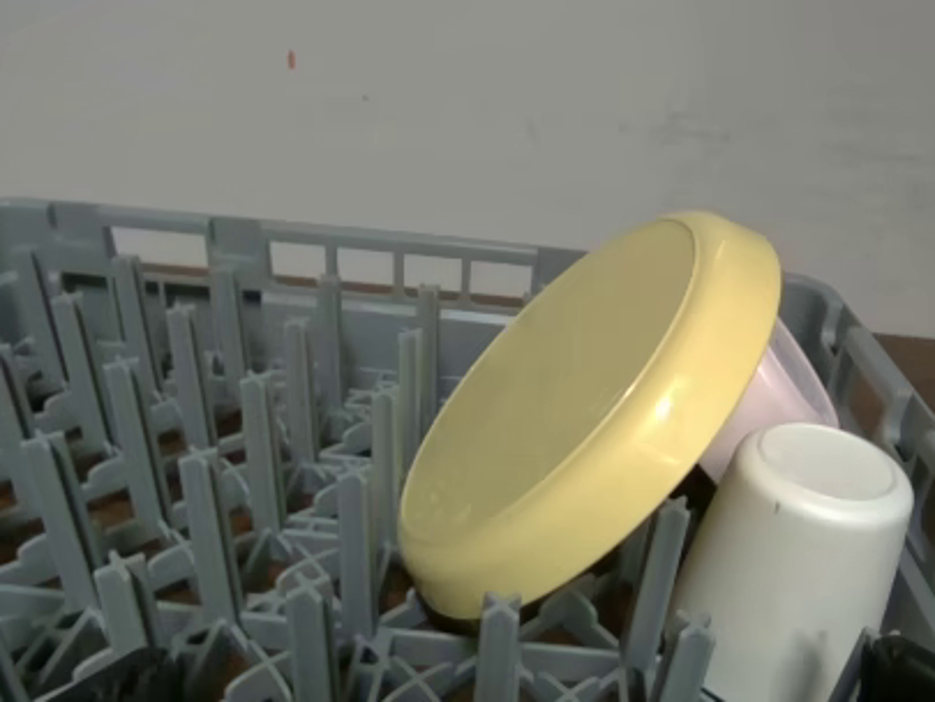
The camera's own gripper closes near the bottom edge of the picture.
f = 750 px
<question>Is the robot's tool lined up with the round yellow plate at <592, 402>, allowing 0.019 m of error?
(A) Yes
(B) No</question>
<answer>(B) No</answer>
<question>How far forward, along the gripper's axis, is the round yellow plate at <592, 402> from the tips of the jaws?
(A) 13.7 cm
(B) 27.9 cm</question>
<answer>(A) 13.7 cm</answer>
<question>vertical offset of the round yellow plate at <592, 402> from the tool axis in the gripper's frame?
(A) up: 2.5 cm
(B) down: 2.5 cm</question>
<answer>(B) down: 2.5 cm</answer>
